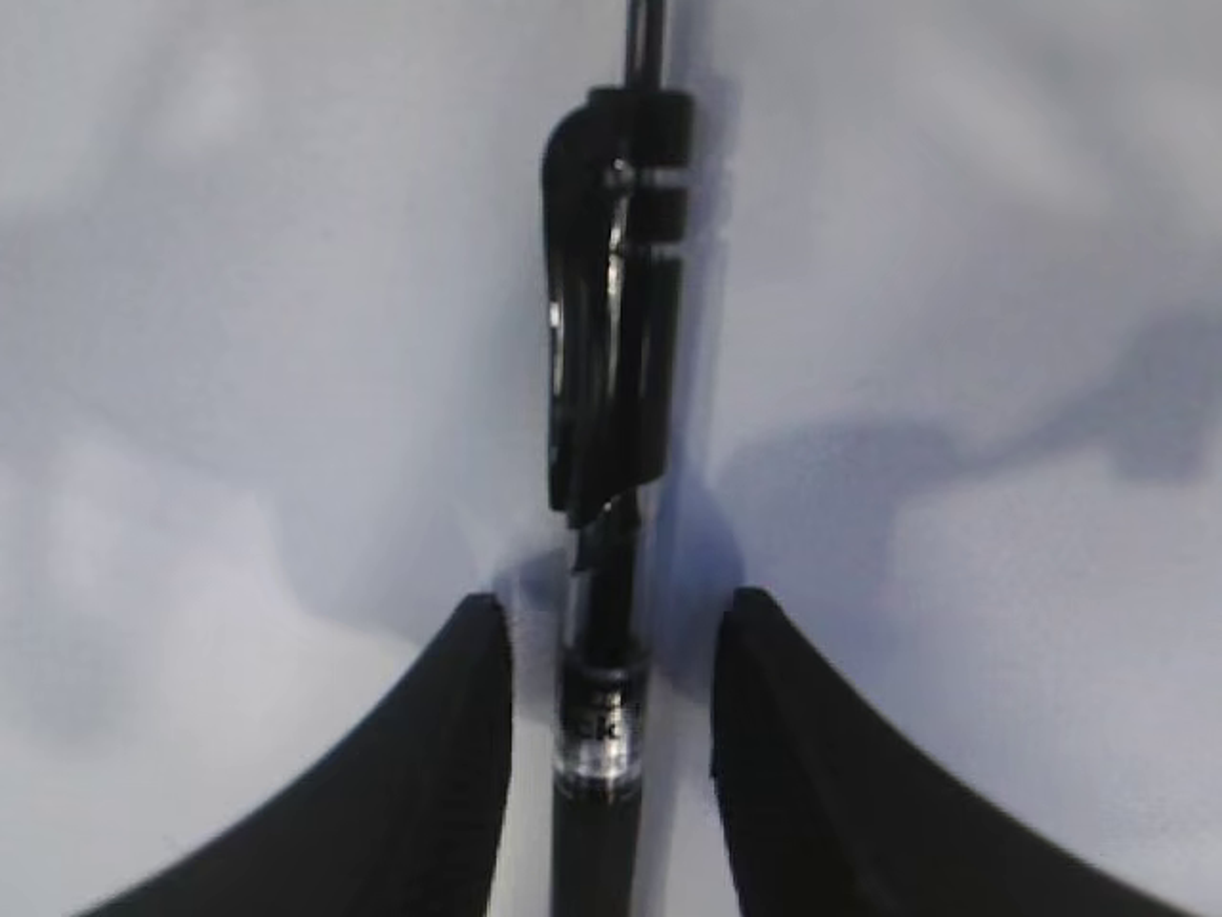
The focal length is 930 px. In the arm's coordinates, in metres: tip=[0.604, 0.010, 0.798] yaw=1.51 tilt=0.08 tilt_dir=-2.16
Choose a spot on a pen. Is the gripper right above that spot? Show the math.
Pen: pixel (608, 440)
Going straight down, the gripper lands at: (606, 619)
Offset right in the picture ≈ 0.000 m
Offset up in the picture ≈ 0.027 m
Picture right, in the arm's axes = (cos(yaw), sin(yaw)) = (cos(1.51), sin(1.51)) = (0.061, 0.998)
Picture up, in the arm's axes = (-sin(yaw), cos(yaw)) = (-0.998, 0.061)
Move = offset right × picture right + offset up × picture up = 0.000 × (0.061, 0.998) + 0.027 × (-0.998, 0.061) = (-0.027, 0.002) m
Goal = tip + move = (0.604, 0.010) + (-0.027, 0.002) = (0.577, 0.012) m
Length of the move = √((-0.027)² + 0.002²) = 0.027 m
Lined up (within 0.02 m)? 0.027 ≥ 0.02, so no
